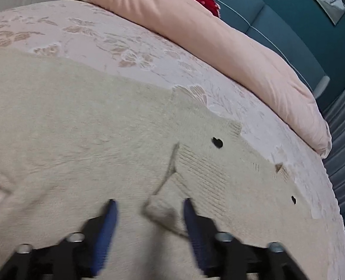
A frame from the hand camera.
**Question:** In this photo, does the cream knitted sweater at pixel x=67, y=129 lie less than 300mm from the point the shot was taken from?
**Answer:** Yes

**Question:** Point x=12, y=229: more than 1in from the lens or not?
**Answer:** Yes

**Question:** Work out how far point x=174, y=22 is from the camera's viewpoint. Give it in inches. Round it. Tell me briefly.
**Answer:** The camera sees point x=174, y=22 at a depth of 20in.

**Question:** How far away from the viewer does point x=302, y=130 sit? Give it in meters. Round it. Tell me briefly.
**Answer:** Point x=302, y=130 appears at a camera distance of 0.89m.

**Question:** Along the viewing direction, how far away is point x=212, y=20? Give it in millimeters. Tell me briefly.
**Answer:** From the viewpoint of this photo, point x=212, y=20 is 558mm away.

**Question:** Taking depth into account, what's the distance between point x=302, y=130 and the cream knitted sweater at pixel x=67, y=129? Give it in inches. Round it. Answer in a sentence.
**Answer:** A straight line from point x=302, y=130 to the cream knitted sweater at pixel x=67, y=129 would be 45in long.

